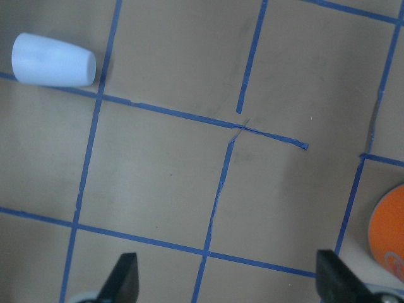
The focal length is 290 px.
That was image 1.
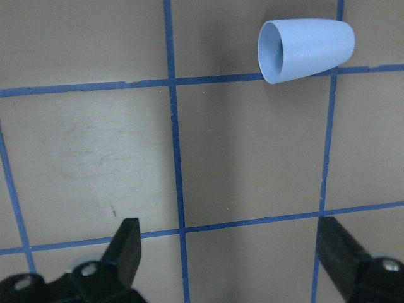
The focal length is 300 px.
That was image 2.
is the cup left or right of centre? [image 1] Left
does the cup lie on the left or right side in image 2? Right
